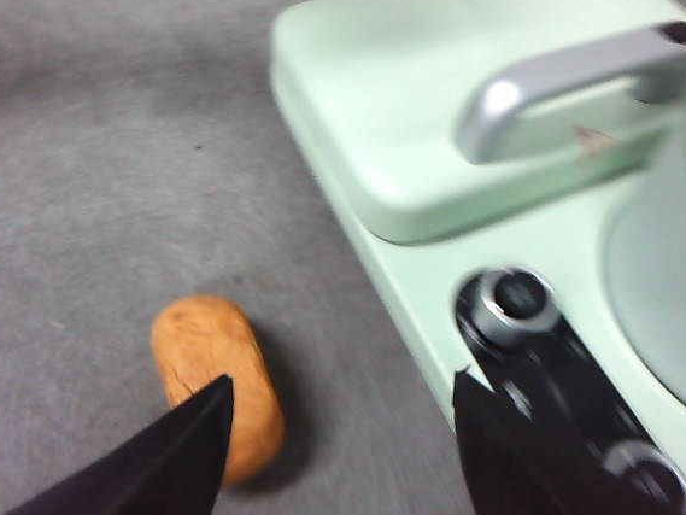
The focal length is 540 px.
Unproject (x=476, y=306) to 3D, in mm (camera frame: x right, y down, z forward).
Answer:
(61, 23, 247)

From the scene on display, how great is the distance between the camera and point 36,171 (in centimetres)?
35.7

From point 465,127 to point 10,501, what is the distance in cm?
27.4

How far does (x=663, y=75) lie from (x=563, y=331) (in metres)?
0.139

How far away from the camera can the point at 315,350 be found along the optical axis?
302 mm

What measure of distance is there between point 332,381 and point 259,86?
0.239m

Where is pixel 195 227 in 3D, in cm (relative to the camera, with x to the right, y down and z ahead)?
(-9.2, -1.9, 34.1)

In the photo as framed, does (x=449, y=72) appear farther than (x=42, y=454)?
Yes

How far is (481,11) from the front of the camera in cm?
33.3

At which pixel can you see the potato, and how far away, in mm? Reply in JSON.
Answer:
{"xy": [210, 338], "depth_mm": 255}

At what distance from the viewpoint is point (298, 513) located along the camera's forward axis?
25.7 centimetres

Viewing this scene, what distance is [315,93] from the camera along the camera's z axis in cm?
29.0

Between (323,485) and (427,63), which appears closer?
(323,485)

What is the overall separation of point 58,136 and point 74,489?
1.167 ft

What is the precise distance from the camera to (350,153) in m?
0.270

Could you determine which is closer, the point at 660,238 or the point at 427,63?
the point at 660,238

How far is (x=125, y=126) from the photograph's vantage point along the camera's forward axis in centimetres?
38.4

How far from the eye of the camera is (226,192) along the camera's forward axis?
357 mm
